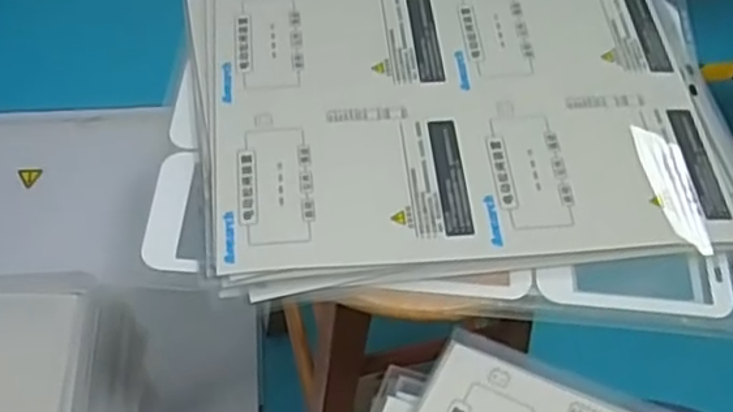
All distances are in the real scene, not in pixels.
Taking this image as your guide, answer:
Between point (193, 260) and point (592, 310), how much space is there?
0.274 meters

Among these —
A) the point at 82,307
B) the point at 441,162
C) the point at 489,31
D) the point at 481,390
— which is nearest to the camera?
the point at 481,390

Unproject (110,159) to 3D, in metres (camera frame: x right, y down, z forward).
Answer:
(-0.442, -0.080, 1.376)

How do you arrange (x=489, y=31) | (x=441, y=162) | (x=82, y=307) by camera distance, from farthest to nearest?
(x=82, y=307) → (x=489, y=31) → (x=441, y=162)

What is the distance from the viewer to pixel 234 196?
0.573 metres

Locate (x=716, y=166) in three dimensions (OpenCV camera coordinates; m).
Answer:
(0.258, -0.029, 0.607)

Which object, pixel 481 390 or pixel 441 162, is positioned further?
pixel 441 162

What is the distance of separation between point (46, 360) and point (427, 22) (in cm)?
52.3

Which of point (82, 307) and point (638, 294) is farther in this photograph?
point (82, 307)

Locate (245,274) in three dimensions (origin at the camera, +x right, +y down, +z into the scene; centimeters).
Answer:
(-8.2, 4.7, 54.6)

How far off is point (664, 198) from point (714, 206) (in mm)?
39

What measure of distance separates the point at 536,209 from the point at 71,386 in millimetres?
513

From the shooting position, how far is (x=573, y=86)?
2.096 feet

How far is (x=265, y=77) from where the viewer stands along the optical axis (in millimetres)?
629

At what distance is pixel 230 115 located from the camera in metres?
0.609

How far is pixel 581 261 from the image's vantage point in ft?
1.862

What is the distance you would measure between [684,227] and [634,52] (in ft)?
0.528

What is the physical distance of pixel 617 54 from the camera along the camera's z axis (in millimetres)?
659

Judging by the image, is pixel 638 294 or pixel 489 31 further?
pixel 489 31

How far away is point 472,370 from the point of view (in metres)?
0.543

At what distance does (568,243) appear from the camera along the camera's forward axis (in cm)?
57.0

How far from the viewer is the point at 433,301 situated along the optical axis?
549mm

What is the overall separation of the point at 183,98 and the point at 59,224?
2.583ft
